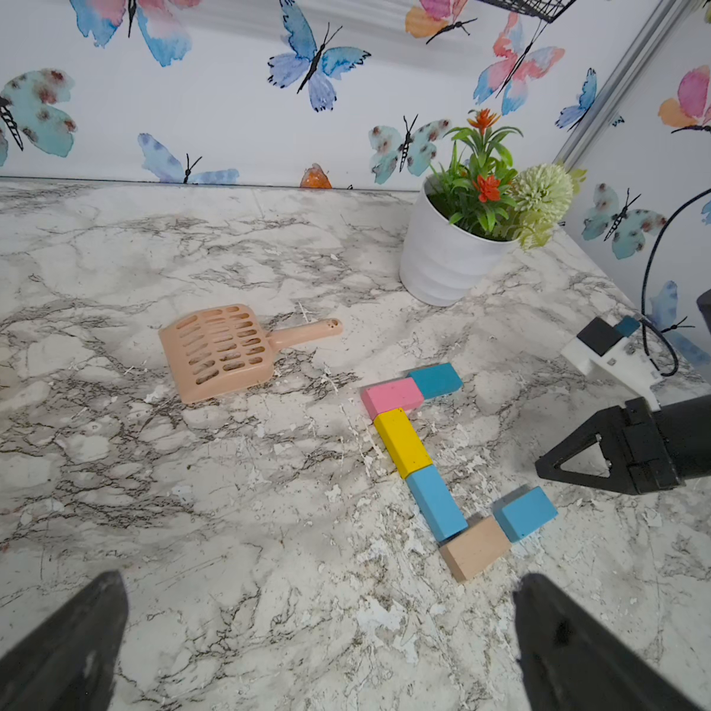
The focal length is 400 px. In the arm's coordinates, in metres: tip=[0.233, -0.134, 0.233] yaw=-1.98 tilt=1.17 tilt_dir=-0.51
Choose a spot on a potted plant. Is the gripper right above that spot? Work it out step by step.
Potted plant: at (487, 208)
Going straight down, the gripper lands at: (234, 669)
Offset right in the picture: about 0.206 m
Offset up in the picture: about 0.369 m
Picture right, in the arm's axes = (cos(yaw), sin(yaw)) = (cos(-1.98), sin(-1.98)) = (-0.398, -0.917)
Picture up, in the arm's axes = (-sin(yaw), cos(yaw)) = (0.917, -0.398)
Move = offset right * picture right + offset up * picture up = 0.206 * (-0.398, -0.917) + 0.369 * (0.917, -0.398) = (0.256, -0.336) m
New position = tip + move = (0.233, -0.134) + (0.256, -0.336) = (0.489, -0.470) m
Length of the move = sqrt(0.256^2 + (-0.336)^2) = 0.422 m
Lined up (within 0.02 m)? 0.422 >= 0.02, so no
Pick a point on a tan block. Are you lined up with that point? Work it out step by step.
Tan block: at (480, 544)
Going straight down, the gripper lands at: (234, 669)
Offset right in the picture: about 0.194 m
Offset up in the picture: about 0.083 m
Picture right, in the arm's axes = (cos(yaw), sin(yaw)) = (cos(-1.98), sin(-1.98)) = (-0.398, -0.917)
Picture up, in the arm's axes = (-sin(yaw), cos(yaw)) = (0.917, -0.398)
Move = offset right * picture right + offset up * picture up = 0.194 * (-0.398, -0.917) + 0.083 * (0.917, -0.398) = (-0.001, -0.211) m
New position = tip + move = (0.233, -0.134) + (-0.001, -0.211) = (0.232, -0.345) m
Length of the move = sqrt((-0.001)^2 + (-0.211)^2) = 0.211 m
Lined up (within 0.02 m)? 0.211 >= 0.02, so no
